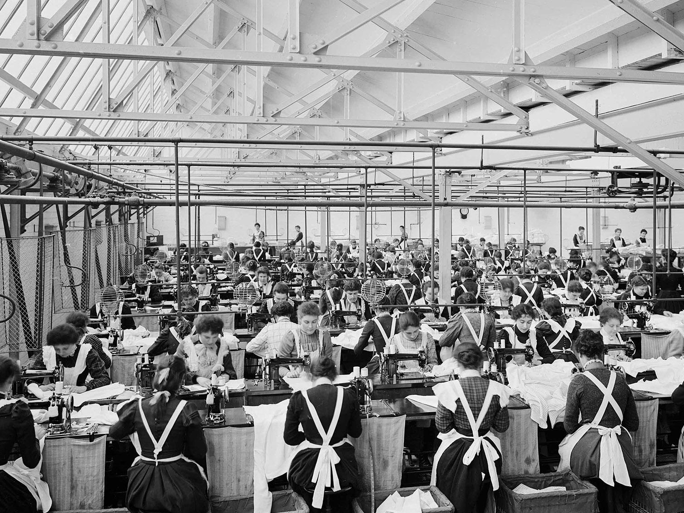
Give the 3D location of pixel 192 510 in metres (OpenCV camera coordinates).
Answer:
(-0.88, 1.50, 4.23)

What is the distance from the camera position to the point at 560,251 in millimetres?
22308

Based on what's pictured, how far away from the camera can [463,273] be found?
36.8 ft

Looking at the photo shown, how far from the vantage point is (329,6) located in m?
9.06

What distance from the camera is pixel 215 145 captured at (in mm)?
6405

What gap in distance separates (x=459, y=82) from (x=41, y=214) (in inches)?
219

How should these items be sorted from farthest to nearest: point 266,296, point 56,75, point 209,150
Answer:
point 209,150 > point 266,296 > point 56,75

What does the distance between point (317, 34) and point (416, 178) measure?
7560 millimetres

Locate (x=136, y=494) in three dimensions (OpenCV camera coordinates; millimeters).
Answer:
(-1208, 1400, 4220)

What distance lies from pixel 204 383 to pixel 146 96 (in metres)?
14.2

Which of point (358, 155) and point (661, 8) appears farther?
point (358, 155)

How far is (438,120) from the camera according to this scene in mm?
12062

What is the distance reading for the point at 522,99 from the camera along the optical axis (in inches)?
362

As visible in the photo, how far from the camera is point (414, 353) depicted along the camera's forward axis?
21.0ft

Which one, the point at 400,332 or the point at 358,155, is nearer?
the point at 400,332

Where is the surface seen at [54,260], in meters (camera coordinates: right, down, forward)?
(-3.97, 0.06, 10.09)

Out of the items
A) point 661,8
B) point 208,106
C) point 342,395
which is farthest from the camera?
point 208,106

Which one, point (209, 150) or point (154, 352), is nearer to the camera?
point (154, 352)

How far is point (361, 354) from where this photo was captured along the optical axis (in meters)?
7.24

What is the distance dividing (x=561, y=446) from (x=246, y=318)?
20.0 feet

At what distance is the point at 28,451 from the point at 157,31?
37.7 feet

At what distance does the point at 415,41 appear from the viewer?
7.48 m

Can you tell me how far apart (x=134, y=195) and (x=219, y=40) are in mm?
4004
